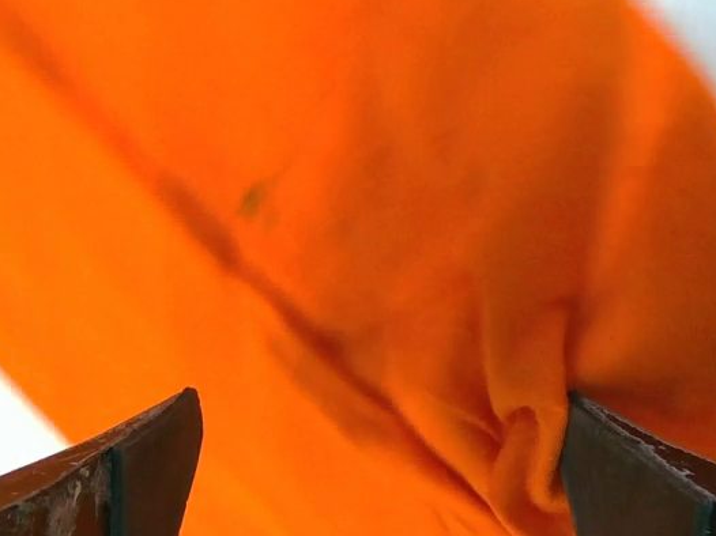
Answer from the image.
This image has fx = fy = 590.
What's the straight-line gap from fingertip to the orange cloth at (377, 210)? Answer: Around 4.9 cm
